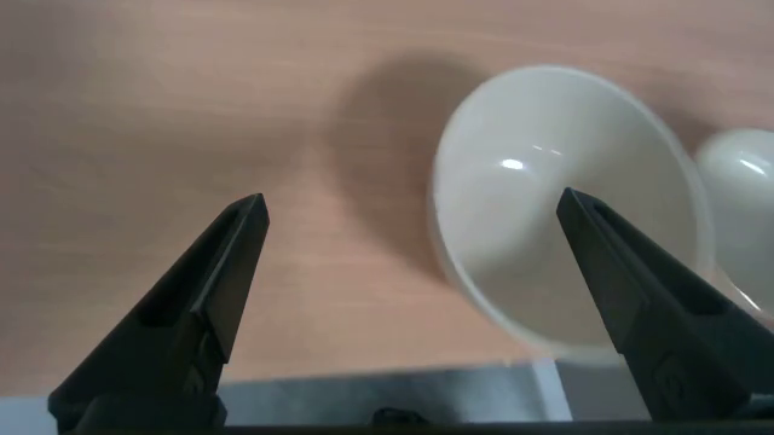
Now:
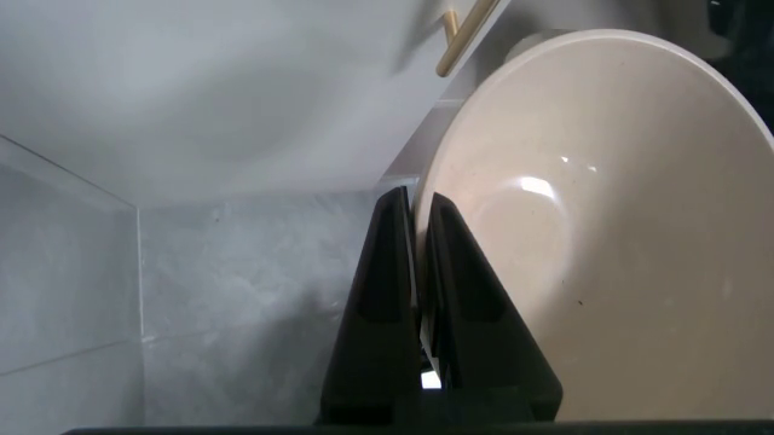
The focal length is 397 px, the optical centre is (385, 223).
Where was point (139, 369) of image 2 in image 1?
out of view
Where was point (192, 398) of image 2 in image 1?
out of view
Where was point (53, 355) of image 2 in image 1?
out of view
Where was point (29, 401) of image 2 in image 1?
out of view
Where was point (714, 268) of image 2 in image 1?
out of view
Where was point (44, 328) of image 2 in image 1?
out of view
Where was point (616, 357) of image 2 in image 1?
out of view
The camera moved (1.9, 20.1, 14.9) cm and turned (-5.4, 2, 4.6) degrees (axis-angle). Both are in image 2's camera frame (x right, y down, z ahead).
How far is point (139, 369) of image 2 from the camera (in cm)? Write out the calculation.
Same point in image 1: out of view, so can't triangulate
Estimated depth: about 67.0 cm
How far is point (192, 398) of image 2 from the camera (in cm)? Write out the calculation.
Same point in image 1: out of view, so can't triangulate
Estimated depth: about 69.6 cm
